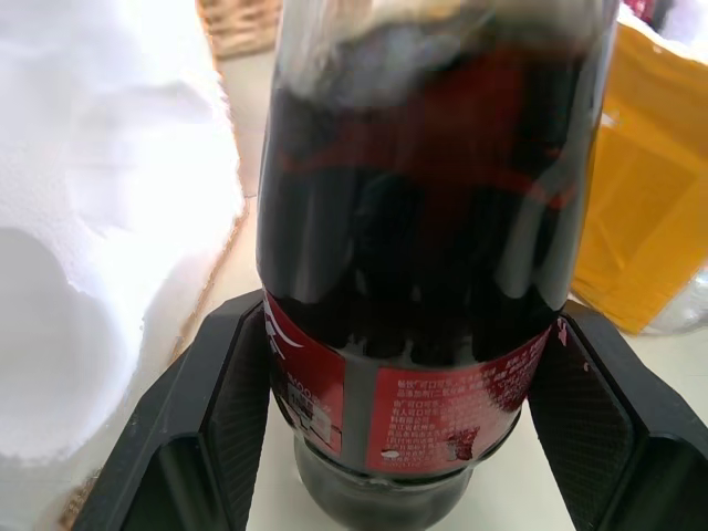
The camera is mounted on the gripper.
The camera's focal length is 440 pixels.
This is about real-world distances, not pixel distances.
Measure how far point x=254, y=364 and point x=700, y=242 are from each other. 14.6 centimeters.
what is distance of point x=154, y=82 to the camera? 16.7 centimeters.
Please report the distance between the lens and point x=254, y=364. 7.6 centimeters.
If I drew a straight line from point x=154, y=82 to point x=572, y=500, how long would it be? 18.6 centimeters.
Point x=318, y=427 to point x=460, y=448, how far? 2.3 centimeters.
